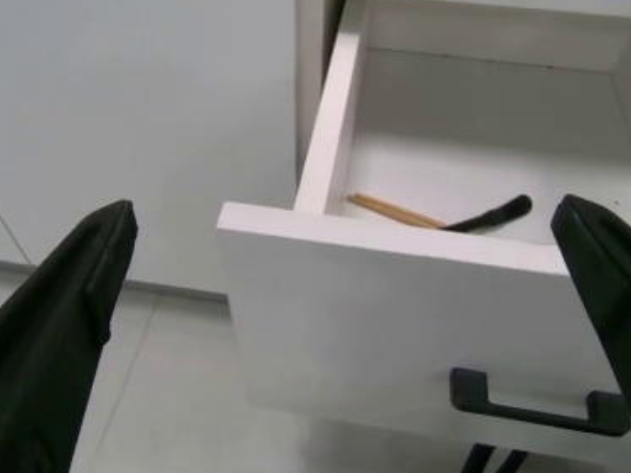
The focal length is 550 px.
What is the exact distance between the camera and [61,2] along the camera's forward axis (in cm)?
44.3

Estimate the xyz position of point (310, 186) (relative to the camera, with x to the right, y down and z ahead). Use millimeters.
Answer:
(-3, -30, 324)

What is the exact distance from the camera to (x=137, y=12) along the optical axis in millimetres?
438

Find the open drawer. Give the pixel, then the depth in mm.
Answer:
(397, 329), 294 mm

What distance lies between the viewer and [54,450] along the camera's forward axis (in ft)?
0.278

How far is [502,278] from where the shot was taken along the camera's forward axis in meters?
0.251

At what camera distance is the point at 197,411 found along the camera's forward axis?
0.715m

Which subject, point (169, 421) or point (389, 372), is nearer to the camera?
point (389, 372)

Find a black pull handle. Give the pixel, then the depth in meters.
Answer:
(539, 416), 0.320 meters

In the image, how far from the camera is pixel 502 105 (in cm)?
58.9

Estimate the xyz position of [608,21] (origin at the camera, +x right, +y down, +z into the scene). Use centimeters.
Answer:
(31.1, -22.9, 58.2)

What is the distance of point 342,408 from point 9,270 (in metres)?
0.701

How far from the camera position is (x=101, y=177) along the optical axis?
0.586 metres

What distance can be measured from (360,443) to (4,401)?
670 millimetres

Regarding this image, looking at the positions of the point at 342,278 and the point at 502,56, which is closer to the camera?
the point at 342,278

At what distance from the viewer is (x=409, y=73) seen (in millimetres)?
621

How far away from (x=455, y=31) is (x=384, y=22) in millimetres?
80

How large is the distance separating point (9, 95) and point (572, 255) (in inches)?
21.74

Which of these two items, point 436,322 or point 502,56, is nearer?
point 436,322
